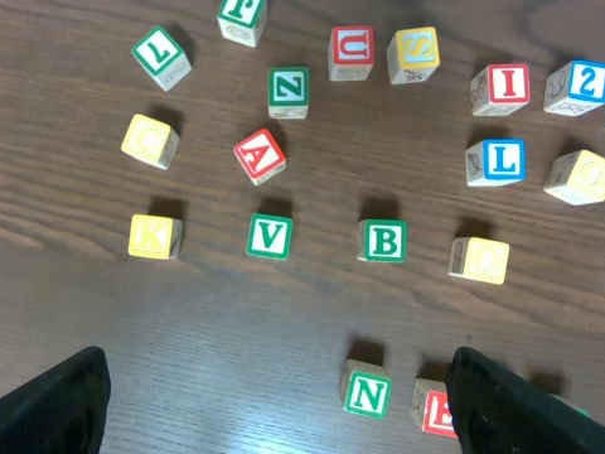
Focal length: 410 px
[request] Suppose the frame were flipped horizontally; would the red-lettered cube at <261, 157> then be leftward of the small wooden cube at <499, 86>?
[reply] no
[request] As the wrist camera sees it, which direction, left or right, brings the gripper toward contact with the yellow cube at <479, 256>?
[reply] right
[request] To keep the small wooden cube at <499, 86> in view, which half of the photo should you cover, the left or right?
[reply] left
[request] In a horizontally flipped copy of this photo, which side would the red-lettered cube at <261, 157> be on compared with the yellow block at <417, 44>, left or right?
[reply] right
[request] If the robot's rightward approach in the camera view was meant to end in line with the yellow cube at <479, 256>, which error did it make, overshot or stopped short?
[reply] stopped short
[request] If only the left half of the picture were kept, would the yellow block at <417, 44> be cropped out?
[reply] yes
